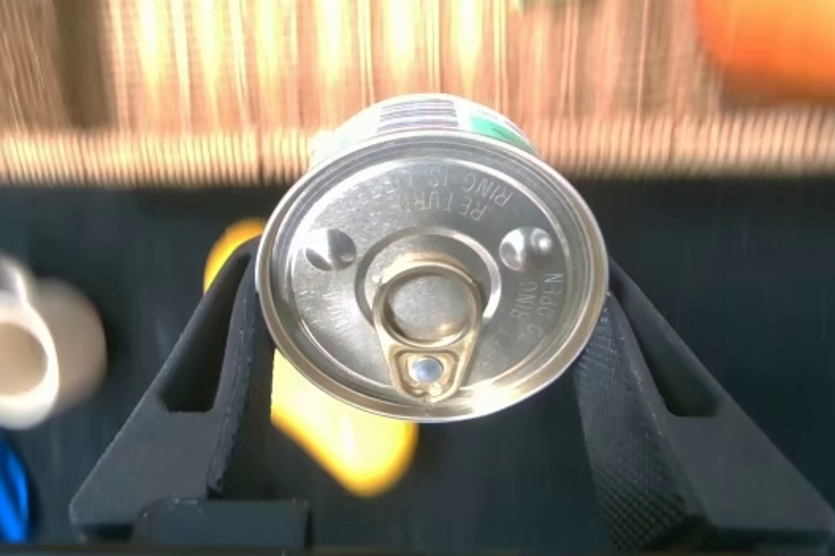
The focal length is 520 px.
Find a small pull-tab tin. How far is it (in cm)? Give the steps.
Position in the image: (427, 360)
Endpoints: (373, 315), (474, 341)
Span in pixels = √((474 - 373)² + (341 - 315)²) = 104 px
Real span ≈ 2.2 cm
Depth = focal length · real span / span in pixels = 520 · 2.2 / 104 = 11.0 cm
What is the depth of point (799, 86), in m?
0.16
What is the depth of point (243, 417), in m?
0.09
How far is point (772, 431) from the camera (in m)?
0.22
